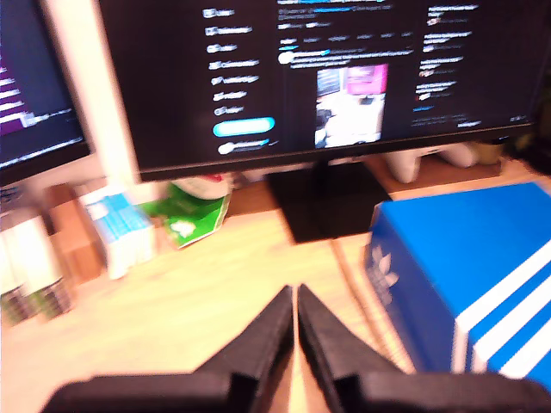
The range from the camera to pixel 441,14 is 18 inches.
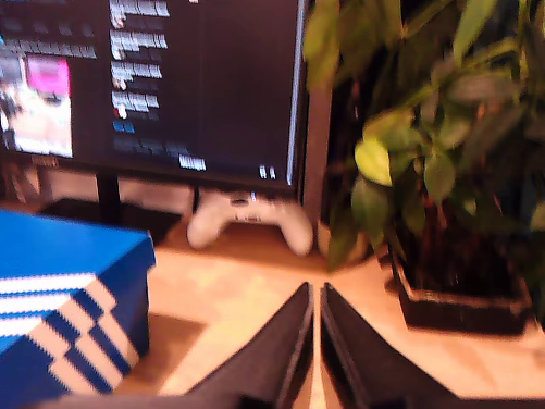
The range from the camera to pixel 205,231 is 25 inches.
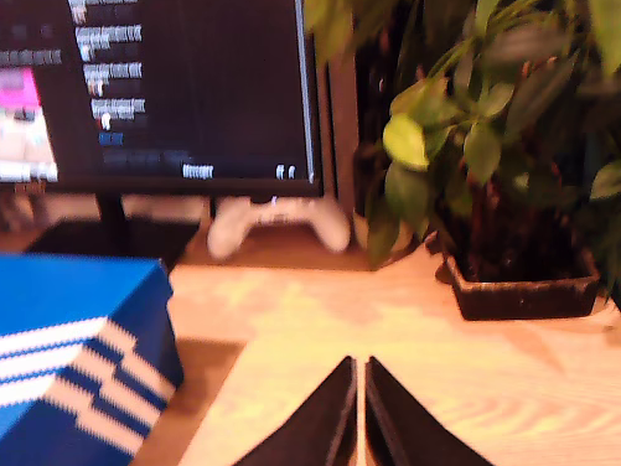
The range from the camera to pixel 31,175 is 22 inches.
